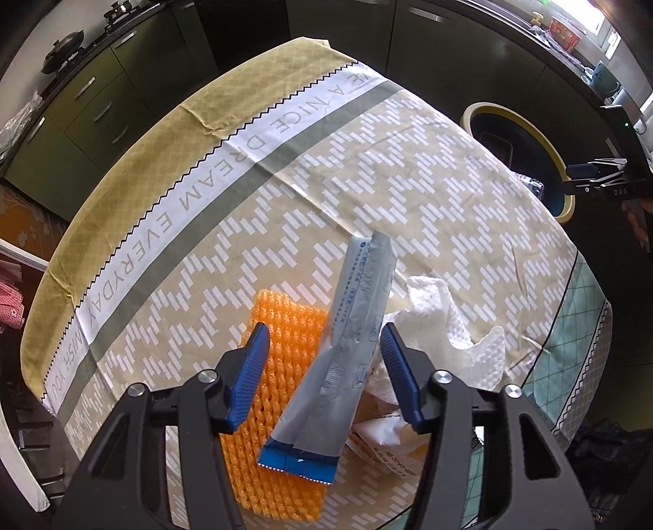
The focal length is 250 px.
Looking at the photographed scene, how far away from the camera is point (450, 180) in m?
0.191

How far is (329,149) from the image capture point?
202 mm

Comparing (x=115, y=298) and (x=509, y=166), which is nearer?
(x=115, y=298)

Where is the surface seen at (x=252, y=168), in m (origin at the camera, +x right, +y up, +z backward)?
(-0.062, 0.085, -0.199)

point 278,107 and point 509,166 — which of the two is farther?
point 509,166

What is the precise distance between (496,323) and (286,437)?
167 millimetres

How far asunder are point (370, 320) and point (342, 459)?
0.118 meters

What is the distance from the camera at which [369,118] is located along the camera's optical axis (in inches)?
8.37

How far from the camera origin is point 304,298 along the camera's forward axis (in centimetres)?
16.8

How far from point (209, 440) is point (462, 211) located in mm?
218

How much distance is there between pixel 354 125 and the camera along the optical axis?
0.210 metres

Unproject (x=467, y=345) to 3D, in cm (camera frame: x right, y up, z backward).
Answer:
(8.6, -4.7, -12.9)

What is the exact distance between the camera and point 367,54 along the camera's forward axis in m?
0.569

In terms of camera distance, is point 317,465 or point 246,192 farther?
point 246,192

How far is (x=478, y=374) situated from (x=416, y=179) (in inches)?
6.13

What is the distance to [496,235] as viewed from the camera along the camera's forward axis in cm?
17.7

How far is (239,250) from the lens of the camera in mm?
179
